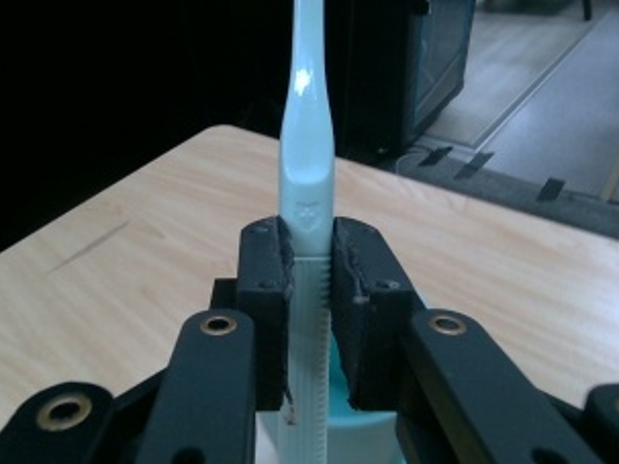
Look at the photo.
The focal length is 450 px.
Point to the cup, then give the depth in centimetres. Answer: (360,434), 17.0 cm
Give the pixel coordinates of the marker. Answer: not visible
